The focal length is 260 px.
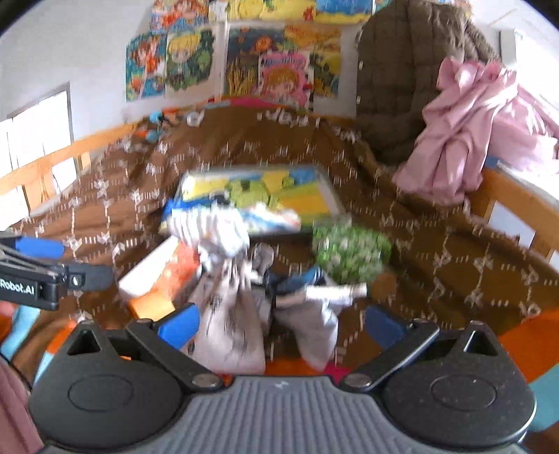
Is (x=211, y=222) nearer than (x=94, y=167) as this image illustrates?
Yes

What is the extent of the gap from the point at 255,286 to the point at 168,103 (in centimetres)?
116.6

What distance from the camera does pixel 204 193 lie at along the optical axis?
0.605 metres

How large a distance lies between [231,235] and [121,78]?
1307 mm

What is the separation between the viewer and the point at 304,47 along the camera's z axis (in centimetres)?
92.1

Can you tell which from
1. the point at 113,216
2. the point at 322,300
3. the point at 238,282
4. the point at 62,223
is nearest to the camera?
the point at 322,300

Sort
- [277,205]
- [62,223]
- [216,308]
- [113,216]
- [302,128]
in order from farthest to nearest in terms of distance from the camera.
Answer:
[302,128]
[277,205]
[113,216]
[62,223]
[216,308]

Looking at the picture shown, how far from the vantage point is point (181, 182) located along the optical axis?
1.903 feet

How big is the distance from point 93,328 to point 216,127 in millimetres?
766

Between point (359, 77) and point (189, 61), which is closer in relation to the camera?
point (359, 77)

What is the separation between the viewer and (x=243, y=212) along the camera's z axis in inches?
18.00

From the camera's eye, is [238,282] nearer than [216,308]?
No

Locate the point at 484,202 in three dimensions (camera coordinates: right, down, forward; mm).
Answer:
(420, -83, 412)

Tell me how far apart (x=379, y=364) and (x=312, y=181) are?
61.6 centimetres

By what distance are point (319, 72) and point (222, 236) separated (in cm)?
100.3

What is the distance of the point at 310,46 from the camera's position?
3.011ft

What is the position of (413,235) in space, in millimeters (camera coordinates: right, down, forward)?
(235, -13, 422)

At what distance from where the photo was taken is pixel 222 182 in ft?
2.081

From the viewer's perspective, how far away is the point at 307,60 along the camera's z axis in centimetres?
95.5

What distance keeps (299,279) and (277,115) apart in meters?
0.622

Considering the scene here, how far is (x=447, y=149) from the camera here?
0.434m

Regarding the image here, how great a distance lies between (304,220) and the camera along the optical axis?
53.5 centimetres

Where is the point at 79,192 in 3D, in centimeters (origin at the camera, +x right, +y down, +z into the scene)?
(-52.4, -13.0, 50.6)
